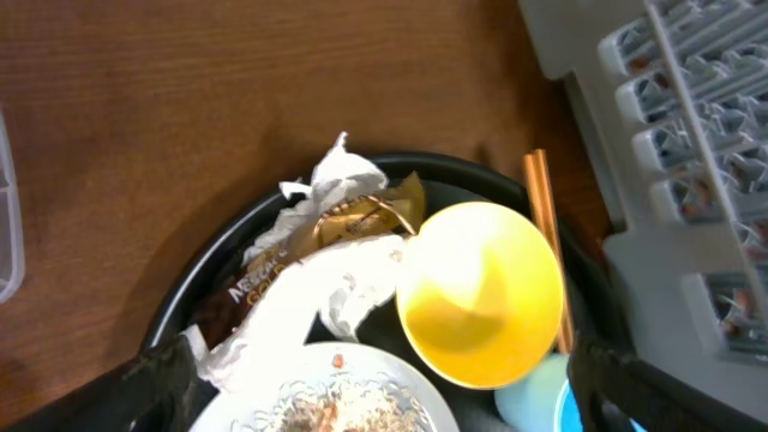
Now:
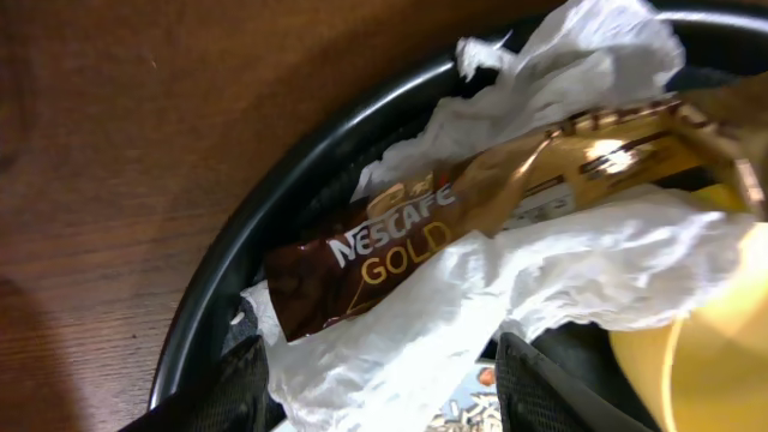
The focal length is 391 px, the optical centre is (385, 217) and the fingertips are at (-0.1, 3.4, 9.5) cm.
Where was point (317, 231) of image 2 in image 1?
[222, 286]
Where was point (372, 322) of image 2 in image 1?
[250, 314]
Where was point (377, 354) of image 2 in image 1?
[253, 326]
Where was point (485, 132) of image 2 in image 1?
[302, 222]
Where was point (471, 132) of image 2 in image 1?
[297, 223]
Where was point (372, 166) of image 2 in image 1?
[249, 248]
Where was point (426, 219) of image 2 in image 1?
[275, 265]
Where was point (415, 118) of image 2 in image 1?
[269, 221]
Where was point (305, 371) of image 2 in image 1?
[219, 354]
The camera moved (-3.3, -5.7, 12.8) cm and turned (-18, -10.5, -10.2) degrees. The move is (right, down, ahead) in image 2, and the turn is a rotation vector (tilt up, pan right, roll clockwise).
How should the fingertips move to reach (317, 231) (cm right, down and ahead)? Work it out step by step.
In image 1: (222, 286)
Lens distortion: small
Without the rotation = (222, 286) rotated by (18, 10.5, 10.2) degrees = (302, 140)
Shift in y = 140 − 231 = -91 px
Pixels from centre = 140 − 217 = -77 px
Depth = (focal length × move down − pixels from centre × move ahead) ÷ shift = (391 × (-5.7) − (-77) × 12.8) ÷ (-91) = (-2228.7 − (-985.6)) ÷ (-91) = -1243.1 ÷ (-91) = 13.7 cm
Right of the camera = (x − centre x) × depth ÷ focal length = (317 − 385) × 13.7 ÷ 391 = -2.4 cm
Down from the camera = (y − centre y) × depth ÷ focal length = (231 − 217) × 13.7 ÷ 391 = 0.5 cm
From the fingertips = (right, down, depth) − fingertips = (-2.4, 0.5, 13.7) − (-0.1, 3.4, 9.5) = (-2.3, -2.9, 4.2) cm
Between the fingers? no
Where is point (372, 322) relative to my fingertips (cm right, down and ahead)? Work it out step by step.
In image 1: (250, 314)
Lens distortion: small
Without the rotation = (250, 314) rotated by (18, 10.5, 10.2) degrees = (325, 170)
Shift in y = 170 − 322 = -152 px
Pixels from centre = 170 − 217 = -47 px
Depth = (focal length × move down − pixels from centre × move ahead) ÷ shift = (391 × (-5.7) − (-47) × 12.8) ÷ (-152) = (-2228.7 − (-601.6)) ÷ (-152) = -1627.1 ÷ (-152) = 10.7 cm
Right of the camera = (x − centre x) × depth ÷ focal length = (372 − 385) × 10.7 ÷ 391 = -0.4 cm
Down from the camera = (y − centre y) × depth ÷ focal length = (322 − 217) × 10.7 ÷ 391 = 2.9 cm
From the fingertips = (right, down, depth) − fingertips = (-0.4, 2.9, 10.7) − (-0.1, 3.4, 9.5) = (-0.3, -0.5, 1.2) cm
Between the fingers? maybe
